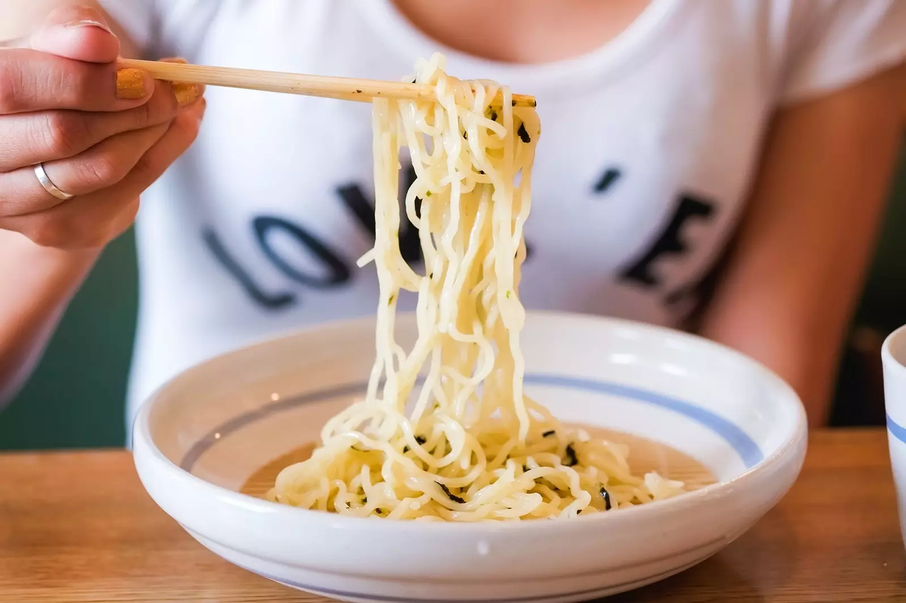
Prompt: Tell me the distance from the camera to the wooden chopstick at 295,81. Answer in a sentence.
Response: The estimated depth of the wooden chopstick at 295,81 from the camera is 453 millimeters.

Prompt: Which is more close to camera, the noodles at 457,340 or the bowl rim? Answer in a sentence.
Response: The nearer to the camera, of the noodles at 457,340 and the bowl rim, is the bowl rim.

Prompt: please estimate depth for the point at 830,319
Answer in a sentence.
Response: The depth of the point at 830,319 is 685 millimeters.

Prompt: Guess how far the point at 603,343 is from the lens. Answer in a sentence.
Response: The z-distance from the camera to the point at 603,343 is 568 millimeters.

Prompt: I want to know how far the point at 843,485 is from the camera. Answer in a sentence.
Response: The distance from the camera to the point at 843,485 comes out to 502 millimeters.

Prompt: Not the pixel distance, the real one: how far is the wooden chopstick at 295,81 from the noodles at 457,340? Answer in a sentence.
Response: The wooden chopstick at 295,81 and the noodles at 457,340 sit about 122 millimeters from each other.

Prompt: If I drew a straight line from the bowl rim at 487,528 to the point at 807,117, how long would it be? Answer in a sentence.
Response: The distance from the bowl rim at 487,528 to the point at 807,117 is 373 millimeters.

